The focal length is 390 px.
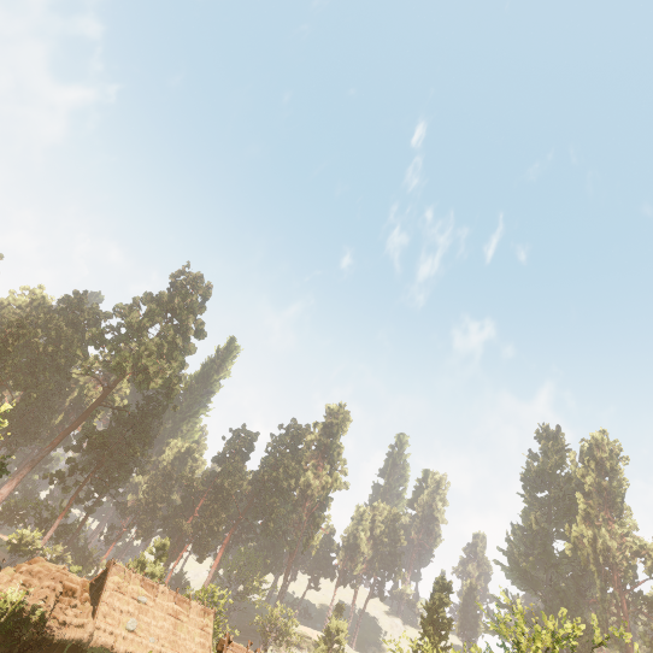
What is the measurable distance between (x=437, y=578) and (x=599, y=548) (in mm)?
37169

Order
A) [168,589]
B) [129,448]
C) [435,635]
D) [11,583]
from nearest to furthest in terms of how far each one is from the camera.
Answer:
[11,583] → [168,589] → [435,635] → [129,448]

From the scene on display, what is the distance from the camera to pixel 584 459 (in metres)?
79.4

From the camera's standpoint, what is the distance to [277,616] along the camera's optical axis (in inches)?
2461

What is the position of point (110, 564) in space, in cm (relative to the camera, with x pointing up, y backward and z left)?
(-2152, -3437, 1951)

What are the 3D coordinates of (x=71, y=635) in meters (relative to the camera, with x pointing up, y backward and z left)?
(-21.71, -26.63, 17.87)

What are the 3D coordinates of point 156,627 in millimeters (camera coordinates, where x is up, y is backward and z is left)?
(-26602, -33590, 15068)

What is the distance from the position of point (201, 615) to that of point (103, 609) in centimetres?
1095

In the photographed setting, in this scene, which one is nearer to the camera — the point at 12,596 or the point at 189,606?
the point at 12,596

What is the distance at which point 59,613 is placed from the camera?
26453mm

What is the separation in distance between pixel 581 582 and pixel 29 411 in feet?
349

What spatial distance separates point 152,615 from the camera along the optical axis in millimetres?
34067

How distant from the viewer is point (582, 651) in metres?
62.0

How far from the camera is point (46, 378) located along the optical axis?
62522mm

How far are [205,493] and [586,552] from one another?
71.6 metres

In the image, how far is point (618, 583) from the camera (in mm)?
69336

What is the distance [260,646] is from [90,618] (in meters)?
56.8

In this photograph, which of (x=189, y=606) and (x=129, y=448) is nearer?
(x=189, y=606)

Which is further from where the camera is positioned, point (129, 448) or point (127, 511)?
point (127, 511)

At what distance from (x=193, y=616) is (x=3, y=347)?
45.1 metres

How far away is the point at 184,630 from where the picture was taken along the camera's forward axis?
3554cm

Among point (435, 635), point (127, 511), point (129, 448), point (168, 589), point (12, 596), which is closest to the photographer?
point (12, 596)

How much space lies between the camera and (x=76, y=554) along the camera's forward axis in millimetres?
64162
